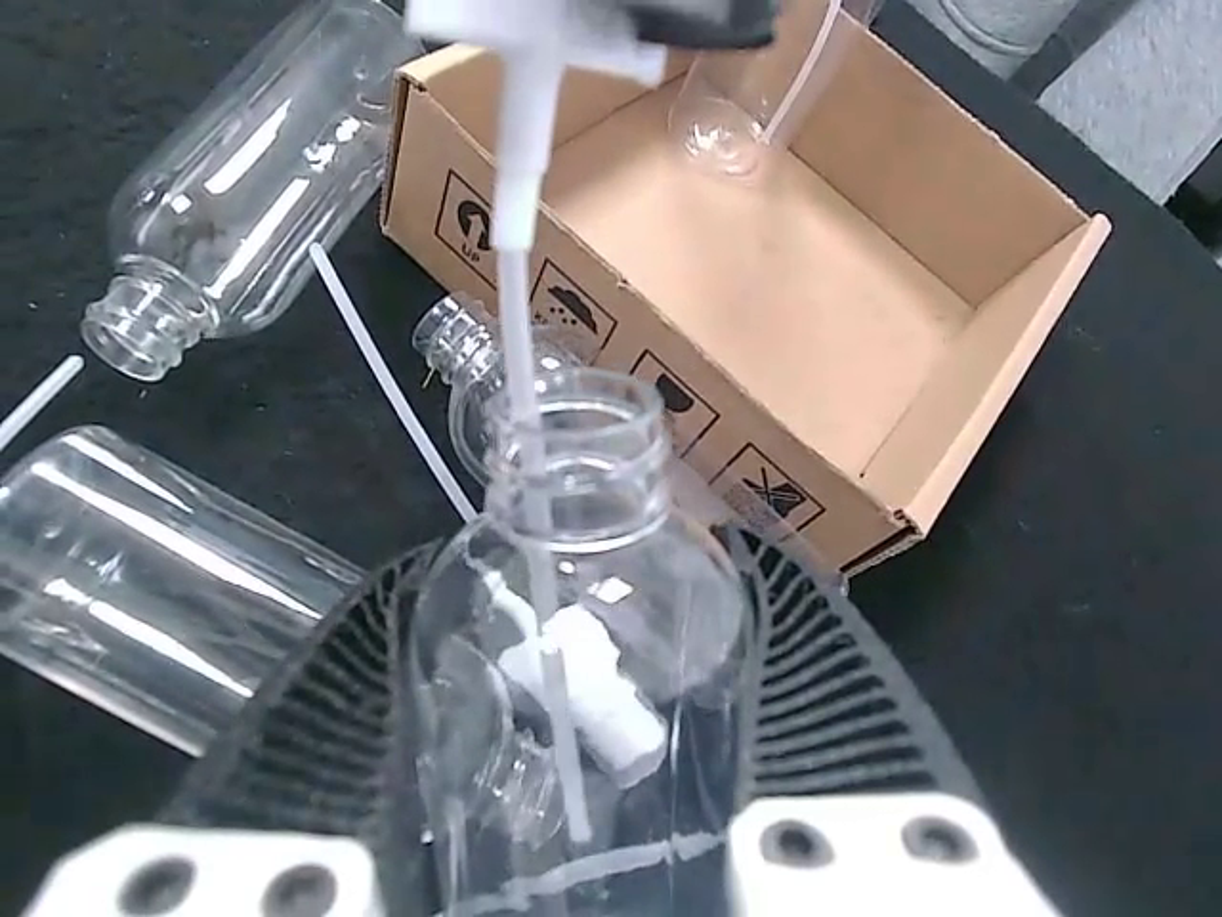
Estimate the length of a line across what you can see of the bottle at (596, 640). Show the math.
Real size ≈ 4.4 cm
Opposite edges: (411, 638), (749, 642)
Size in the image = sqrt((749 - 411)^2 + (642 - 638)^2) = 338 px
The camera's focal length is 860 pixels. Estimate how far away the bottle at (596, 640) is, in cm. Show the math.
Distance from the camera = focal length * real size / size in the image = 860 * 4.4 / 338 = 11.2 cm
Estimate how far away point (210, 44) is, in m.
0.255
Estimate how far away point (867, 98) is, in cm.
29.5
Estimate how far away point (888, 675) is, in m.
0.099
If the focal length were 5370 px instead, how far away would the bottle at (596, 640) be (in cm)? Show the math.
Distance from the camera = focal length * real size / size in the image = 5370 * 4.4 / 338 = 69.9 cm
